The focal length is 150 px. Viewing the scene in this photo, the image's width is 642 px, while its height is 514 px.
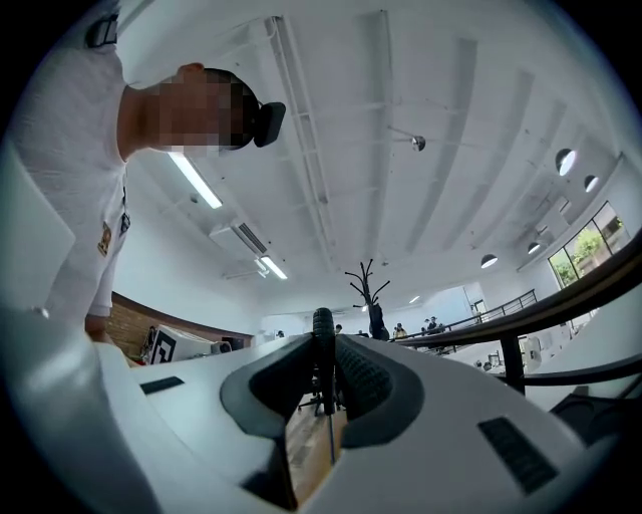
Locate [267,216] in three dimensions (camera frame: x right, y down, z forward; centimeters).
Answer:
(-124.4, -97.6, 325.8)

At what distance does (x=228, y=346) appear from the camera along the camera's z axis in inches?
7.33

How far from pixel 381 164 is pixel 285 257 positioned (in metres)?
3.56

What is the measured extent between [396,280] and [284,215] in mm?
4330

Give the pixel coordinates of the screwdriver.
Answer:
(323, 347)

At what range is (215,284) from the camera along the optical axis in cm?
363.5

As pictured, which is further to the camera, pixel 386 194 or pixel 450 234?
pixel 450 234

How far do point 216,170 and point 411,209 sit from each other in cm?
459.7

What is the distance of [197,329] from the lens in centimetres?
272.2

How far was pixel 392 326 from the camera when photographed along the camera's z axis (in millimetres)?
5110

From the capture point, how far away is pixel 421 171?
2.73 metres

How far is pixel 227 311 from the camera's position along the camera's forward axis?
12.535 feet

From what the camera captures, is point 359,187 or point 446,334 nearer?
point 446,334

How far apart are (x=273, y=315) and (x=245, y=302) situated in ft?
3.77

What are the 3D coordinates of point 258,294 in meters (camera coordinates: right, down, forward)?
(-2.430, 1.343, 5.445)

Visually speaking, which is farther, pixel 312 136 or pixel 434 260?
pixel 434 260

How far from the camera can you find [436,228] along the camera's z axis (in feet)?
13.80

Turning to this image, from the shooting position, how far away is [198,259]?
3.23 meters
